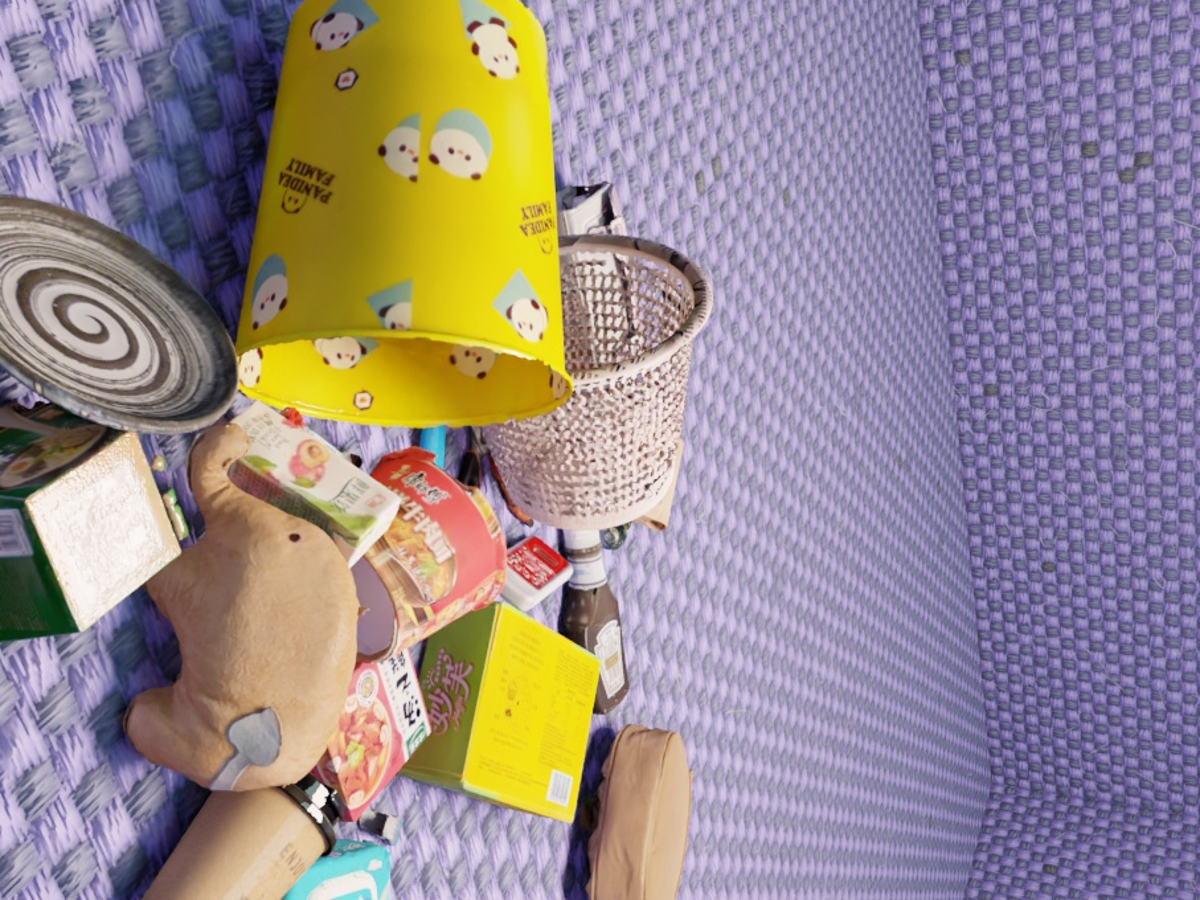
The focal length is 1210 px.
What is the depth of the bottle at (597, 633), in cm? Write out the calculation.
Endpoints: (575, 531), (603, 714)
Actual span ≈ 18.9 cm
Span in pixels = sqrt((603 - 575)^2 + (714 - 531)^2) = 185 px
Depth = focal length * actual span / span in pixels = 1210 * 18.9 / 185 = 123.6 cm
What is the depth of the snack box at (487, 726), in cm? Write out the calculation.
Endpoints: (518, 610), (483, 800)
Actual span ≈ 17.2 cm
Span in pixels = sqrt((518 - 483)^2 + (800 - 610)^2) = 193 px
Depth = focal length * actual span / span in pixels = 1210 * 17.2 / 193 = 107.8 cm
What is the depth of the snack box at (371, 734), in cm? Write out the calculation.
Endpoints: (413, 649), (344, 819)
Actual span ≈ 14.0 cm
Span in pixels = sqrt((413 - 344)^2 + (819 - 649)^2) = 183 px
Depth = focal length * actual span / span in pixels = 1210 * 14.0 / 183 = 92.6 cm
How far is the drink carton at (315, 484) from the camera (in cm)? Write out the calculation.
Endpoints: (231, 421), (386, 531)
Actual span ≈ 12.6 cm
Span in pixels = sqrt((386 - 231)^2 + (531 - 421)^2) = 190 px
Depth = focal length * actual span / span in pixels = 1210 * 12.6 / 190 = 80.2 cm
